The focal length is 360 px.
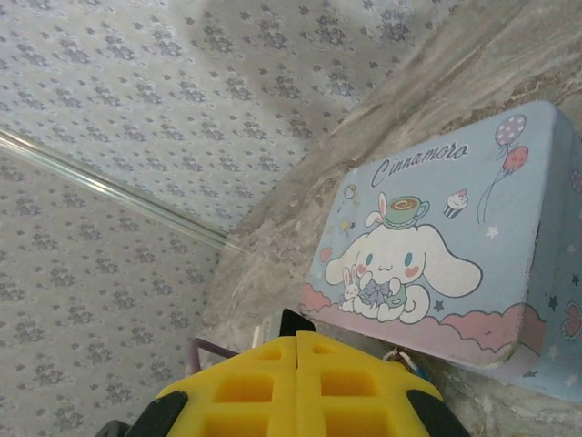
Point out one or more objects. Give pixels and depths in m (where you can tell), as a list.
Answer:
- key (288,323): 0.271 m
- padlock (406,362)
- box (436,247): 0.184 m

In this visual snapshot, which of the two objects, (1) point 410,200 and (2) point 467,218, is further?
(1) point 410,200

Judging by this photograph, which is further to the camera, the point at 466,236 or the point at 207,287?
the point at 207,287

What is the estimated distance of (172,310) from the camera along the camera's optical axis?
0.82m

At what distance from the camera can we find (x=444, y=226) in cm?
18.5

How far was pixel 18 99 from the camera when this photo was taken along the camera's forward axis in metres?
0.71

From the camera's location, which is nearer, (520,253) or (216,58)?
(520,253)

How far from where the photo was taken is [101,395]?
67.7cm

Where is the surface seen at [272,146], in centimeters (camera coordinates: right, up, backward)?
(-3.9, 14.3, -69.7)

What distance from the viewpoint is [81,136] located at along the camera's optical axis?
76.0 centimetres

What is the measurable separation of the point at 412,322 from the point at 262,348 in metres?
0.12

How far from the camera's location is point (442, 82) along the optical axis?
15.14 inches

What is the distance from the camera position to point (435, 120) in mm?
364

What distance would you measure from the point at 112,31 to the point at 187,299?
1.888ft

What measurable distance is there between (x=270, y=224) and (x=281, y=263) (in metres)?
0.14

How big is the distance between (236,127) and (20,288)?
1.723 feet

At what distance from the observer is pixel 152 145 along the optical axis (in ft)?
2.46

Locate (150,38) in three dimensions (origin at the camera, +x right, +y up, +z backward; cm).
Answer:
(-22.7, 28.8, -56.3)
